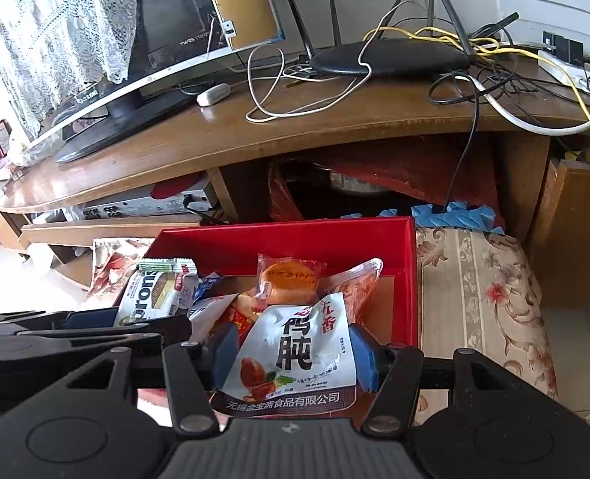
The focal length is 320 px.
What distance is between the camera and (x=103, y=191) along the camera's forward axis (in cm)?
38.5

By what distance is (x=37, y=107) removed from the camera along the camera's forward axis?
1.923 feet

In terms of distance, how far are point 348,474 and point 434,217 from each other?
0.359 m

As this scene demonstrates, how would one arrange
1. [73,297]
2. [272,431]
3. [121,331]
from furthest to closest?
[73,297] > [121,331] > [272,431]

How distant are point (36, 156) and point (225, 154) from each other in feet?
3.032

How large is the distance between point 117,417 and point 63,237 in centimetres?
68.3

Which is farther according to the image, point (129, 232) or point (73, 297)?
point (73, 297)

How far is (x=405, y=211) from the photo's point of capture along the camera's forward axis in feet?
1.302

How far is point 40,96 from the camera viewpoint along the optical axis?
56.1cm

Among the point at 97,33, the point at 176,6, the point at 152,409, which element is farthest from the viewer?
the point at 97,33

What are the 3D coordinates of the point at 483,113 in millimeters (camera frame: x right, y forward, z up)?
(186, 259, 127)

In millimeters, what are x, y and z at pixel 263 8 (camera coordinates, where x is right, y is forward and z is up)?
(-45, 391, 352)

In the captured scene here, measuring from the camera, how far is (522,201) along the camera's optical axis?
368mm

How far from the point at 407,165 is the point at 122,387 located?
0.393m

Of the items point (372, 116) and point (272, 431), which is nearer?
point (272, 431)

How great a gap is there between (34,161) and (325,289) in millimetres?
1069

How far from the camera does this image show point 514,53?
286 millimetres

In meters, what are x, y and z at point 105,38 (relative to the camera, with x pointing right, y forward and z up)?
(-0.335, 0.411, 0.365)

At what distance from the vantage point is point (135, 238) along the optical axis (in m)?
0.446

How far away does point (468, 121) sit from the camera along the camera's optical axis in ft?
0.868

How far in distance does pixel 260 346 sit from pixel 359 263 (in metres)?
0.199

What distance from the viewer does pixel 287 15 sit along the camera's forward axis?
0.532m

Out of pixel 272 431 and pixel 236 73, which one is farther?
pixel 236 73
